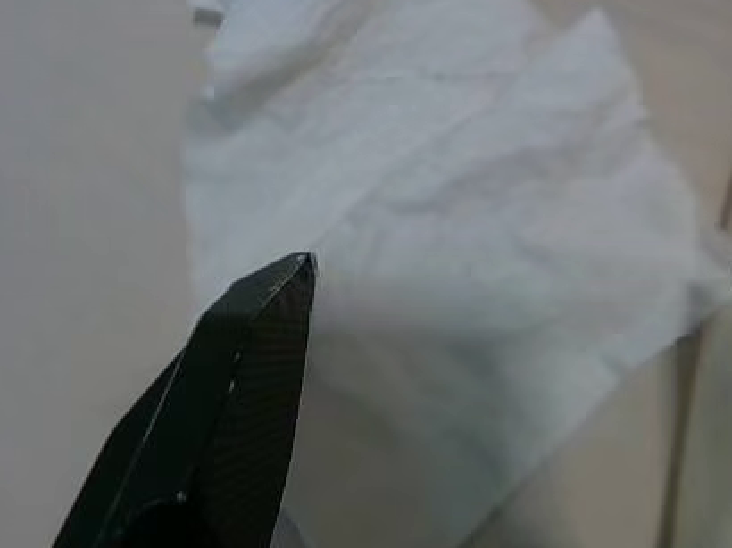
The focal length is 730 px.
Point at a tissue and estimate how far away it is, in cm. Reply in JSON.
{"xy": [420, 193], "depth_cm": 13.3}
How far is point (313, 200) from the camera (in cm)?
13.4
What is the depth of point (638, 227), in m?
0.134
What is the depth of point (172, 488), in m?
0.065
